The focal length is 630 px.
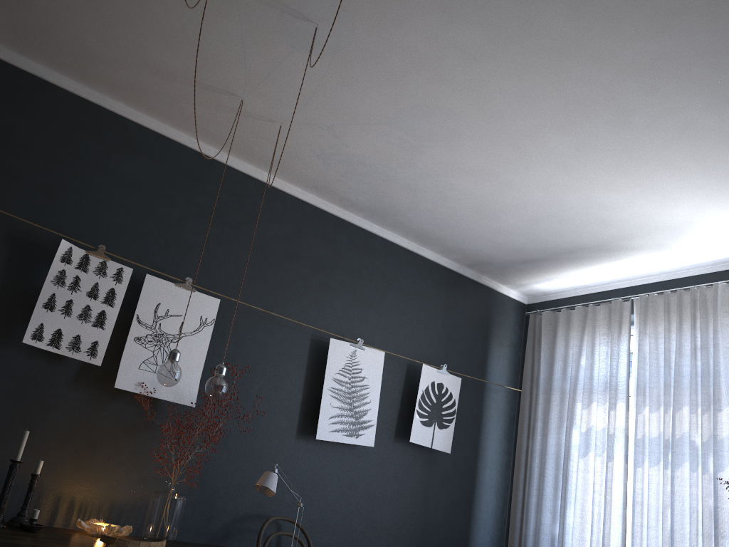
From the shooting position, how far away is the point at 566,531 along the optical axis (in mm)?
4419

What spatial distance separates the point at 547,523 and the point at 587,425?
77 cm

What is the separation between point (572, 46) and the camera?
2.63 metres

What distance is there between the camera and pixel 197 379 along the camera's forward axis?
359cm

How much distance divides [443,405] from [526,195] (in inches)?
66.8

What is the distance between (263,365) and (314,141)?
4.63 ft

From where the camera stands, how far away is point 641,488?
4.03 m

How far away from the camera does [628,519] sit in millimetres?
4052

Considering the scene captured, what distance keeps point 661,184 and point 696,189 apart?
0.19 m

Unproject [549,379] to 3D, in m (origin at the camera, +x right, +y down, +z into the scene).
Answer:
(1.45, 0.75, 4.93)

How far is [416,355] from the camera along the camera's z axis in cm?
473

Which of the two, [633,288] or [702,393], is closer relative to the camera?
[702,393]

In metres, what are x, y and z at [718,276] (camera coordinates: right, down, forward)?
(2.41, -0.05, 4.29)

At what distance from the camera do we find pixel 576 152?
11.0 ft

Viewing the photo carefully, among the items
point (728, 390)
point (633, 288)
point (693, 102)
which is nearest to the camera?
point (693, 102)

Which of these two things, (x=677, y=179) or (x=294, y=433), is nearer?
(x=677, y=179)

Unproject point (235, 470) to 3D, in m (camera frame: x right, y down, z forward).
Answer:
(-0.76, 1.11, 3.74)

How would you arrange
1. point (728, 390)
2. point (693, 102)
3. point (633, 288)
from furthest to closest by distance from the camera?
point (633, 288) > point (728, 390) > point (693, 102)

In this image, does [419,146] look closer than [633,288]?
Yes

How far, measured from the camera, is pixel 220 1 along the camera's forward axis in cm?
273

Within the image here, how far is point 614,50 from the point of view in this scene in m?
2.62

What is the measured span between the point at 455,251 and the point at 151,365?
2.45 metres

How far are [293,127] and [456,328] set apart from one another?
222 cm
